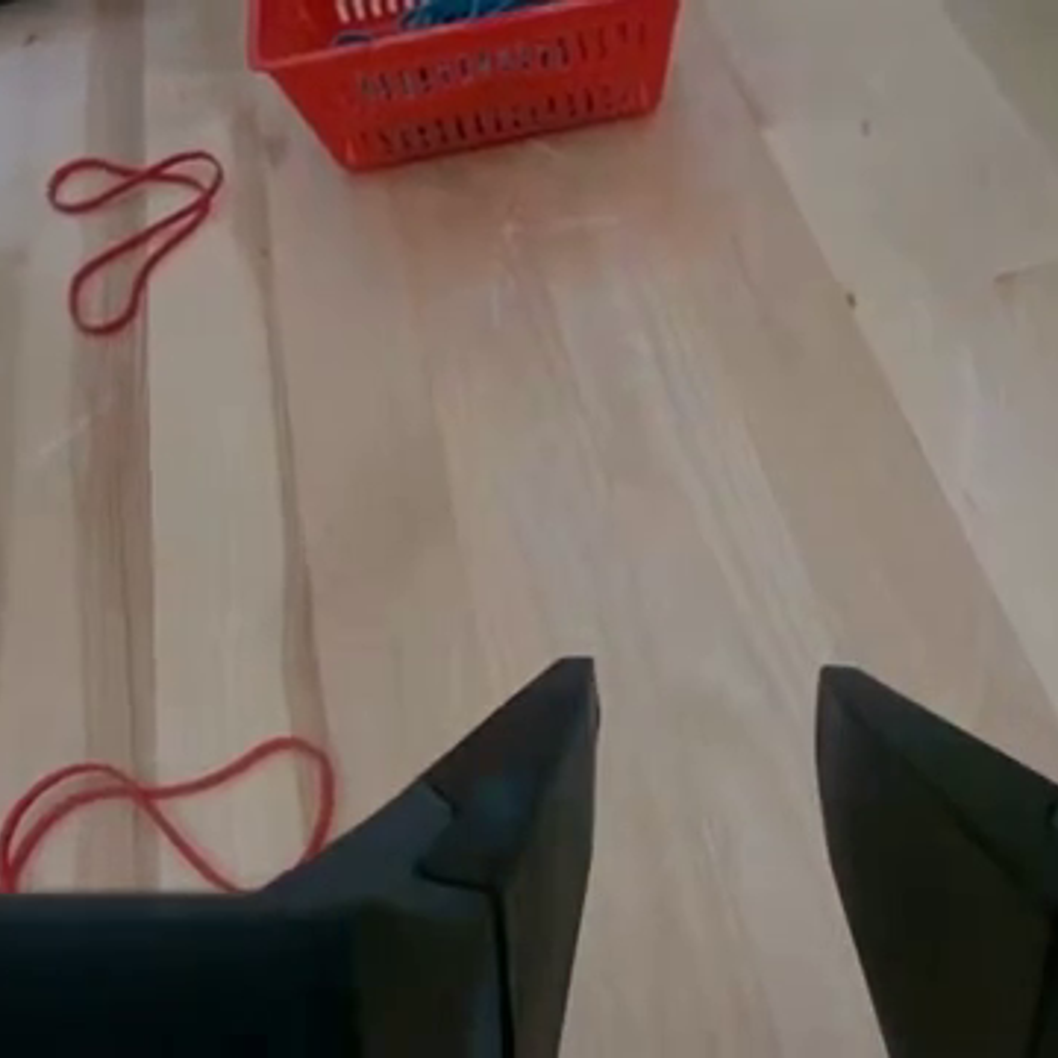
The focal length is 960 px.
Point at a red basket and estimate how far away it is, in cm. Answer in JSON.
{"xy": [415, 92], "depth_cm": 33.3}
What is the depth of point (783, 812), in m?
0.238
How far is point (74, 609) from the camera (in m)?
0.284
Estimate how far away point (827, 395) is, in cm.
29.7
